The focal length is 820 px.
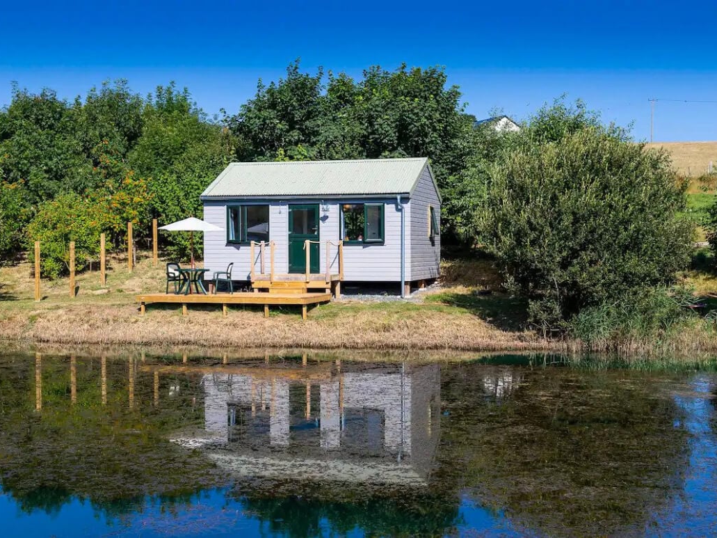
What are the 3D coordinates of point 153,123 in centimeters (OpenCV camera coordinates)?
(-1147, -813, 4539)

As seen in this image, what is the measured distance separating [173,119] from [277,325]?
33.9 metres

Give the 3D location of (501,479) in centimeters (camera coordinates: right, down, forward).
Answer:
(156, 229, 891)

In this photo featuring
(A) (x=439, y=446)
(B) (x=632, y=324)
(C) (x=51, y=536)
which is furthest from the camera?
(B) (x=632, y=324)

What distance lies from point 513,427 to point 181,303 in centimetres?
1240

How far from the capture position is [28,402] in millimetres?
12812

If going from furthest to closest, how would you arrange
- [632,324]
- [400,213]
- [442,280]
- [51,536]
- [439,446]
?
[442,280] > [400,213] > [632,324] > [439,446] > [51,536]

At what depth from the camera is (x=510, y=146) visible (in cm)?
2799

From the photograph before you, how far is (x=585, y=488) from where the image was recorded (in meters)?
8.60

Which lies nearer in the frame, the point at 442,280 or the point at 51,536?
the point at 51,536

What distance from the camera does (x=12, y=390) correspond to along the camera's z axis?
1379cm

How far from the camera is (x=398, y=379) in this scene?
1490cm

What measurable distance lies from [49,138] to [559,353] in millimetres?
24530

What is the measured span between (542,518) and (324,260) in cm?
1610

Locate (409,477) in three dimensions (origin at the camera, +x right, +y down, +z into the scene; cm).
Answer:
(56, 228, 896)

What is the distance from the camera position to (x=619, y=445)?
10.3 meters

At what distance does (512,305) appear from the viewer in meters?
21.3

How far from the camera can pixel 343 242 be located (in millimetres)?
23199

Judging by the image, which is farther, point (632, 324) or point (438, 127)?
point (438, 127)

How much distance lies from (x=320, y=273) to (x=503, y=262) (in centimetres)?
560

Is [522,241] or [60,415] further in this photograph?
[522,241]

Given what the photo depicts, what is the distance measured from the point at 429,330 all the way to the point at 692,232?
6.35 m

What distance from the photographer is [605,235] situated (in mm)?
17789
